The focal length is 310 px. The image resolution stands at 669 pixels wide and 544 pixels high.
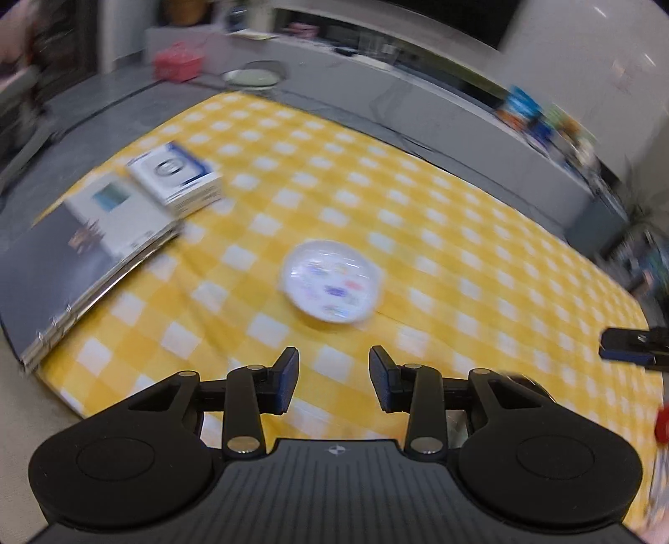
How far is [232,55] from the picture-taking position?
4.620 feet

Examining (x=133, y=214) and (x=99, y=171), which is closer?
(x=133, y=214)

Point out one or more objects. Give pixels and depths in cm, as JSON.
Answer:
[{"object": "binder", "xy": [80, 260], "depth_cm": 21.1}, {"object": "grey counter", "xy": [460, 105], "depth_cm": 132.6}, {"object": "yellow checked tablecloth", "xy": [418, 218], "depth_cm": 41.6}]

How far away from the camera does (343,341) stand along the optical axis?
0.891 ft

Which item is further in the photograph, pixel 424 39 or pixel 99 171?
pixel 424 39

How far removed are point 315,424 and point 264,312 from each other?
104 millimetres

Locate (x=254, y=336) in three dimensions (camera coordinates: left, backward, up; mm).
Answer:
(68, -251, -47)

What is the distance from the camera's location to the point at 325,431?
8.62 inches

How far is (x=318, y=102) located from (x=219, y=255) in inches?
61.46

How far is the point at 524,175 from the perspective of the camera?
1432mm

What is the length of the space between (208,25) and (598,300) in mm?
2357

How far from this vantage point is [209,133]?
0.415m

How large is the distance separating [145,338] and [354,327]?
0.185 m

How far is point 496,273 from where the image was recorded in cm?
39.6

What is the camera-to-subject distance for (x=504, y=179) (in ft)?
4.911

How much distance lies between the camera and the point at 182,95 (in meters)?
1.303

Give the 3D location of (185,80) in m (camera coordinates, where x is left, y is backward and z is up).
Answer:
(0.897, -1.411, 1.181)

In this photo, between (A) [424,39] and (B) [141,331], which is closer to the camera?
(B) [141,331]
